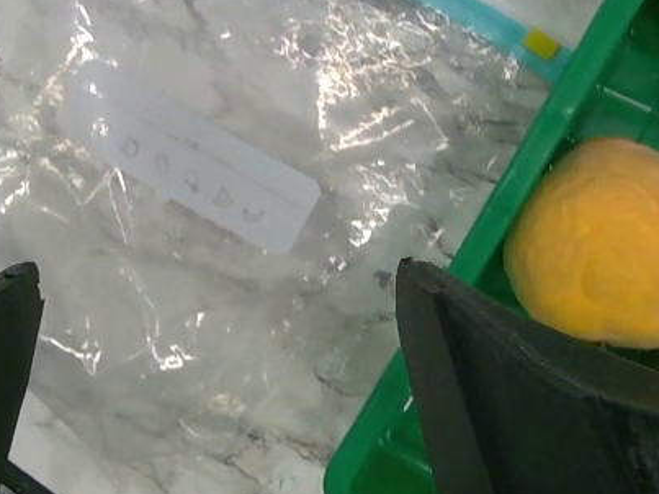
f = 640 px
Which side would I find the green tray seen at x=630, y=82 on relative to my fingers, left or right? right
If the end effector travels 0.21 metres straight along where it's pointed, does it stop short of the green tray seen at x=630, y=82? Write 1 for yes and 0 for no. 0
